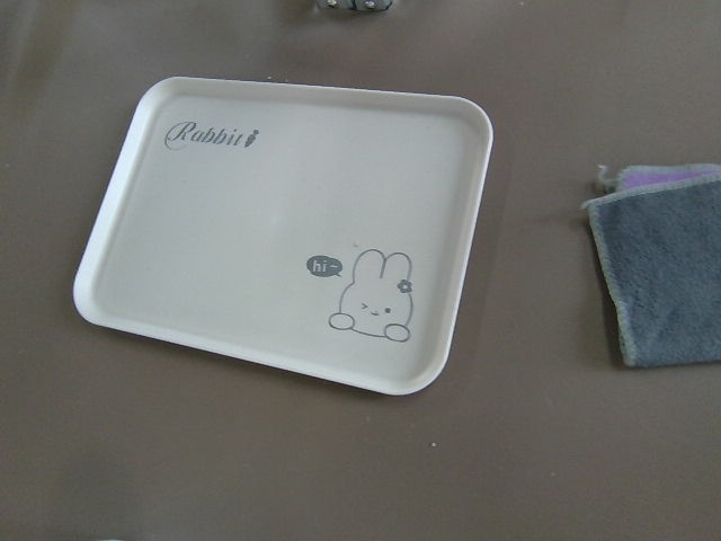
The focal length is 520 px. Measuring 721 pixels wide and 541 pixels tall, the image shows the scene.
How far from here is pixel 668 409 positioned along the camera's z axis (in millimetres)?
313

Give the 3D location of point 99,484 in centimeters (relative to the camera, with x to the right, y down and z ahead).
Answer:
(-19.5, 16.0, 38.7)

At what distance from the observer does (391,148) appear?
0.399 m

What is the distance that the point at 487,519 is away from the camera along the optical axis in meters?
0.321

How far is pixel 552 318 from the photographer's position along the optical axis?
34.2cm

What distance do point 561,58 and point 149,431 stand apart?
414 millimetres

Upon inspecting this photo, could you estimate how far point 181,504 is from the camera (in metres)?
0.369

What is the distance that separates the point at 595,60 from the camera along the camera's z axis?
14.96 inches

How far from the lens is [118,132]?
47.0 centimetres

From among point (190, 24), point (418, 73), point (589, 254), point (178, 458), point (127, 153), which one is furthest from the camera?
point (190, 24)

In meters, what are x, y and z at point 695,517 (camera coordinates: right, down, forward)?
(0.191, 0.142, 0.296)

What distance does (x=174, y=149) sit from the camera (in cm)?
44.8

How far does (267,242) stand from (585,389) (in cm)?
24.6

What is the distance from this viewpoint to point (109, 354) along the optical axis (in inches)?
16.28

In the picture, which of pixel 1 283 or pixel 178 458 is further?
pixel 1 283

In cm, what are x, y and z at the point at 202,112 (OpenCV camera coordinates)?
(-13.8, -13.6, 45.1)

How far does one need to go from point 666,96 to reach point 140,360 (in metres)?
0.432

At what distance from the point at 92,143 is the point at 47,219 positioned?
0.079 metres

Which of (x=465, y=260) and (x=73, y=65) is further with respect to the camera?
(x=73, y=65)

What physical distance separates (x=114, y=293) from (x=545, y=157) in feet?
1.155

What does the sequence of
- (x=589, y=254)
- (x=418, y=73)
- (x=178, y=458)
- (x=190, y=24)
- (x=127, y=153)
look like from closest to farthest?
(x=589, y=254), (x=178, y=458), (x=418, y=73), (x=127, y=153), (x=190, y=24)

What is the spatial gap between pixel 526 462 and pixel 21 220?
46.6cm

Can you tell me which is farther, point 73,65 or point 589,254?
point 73,65
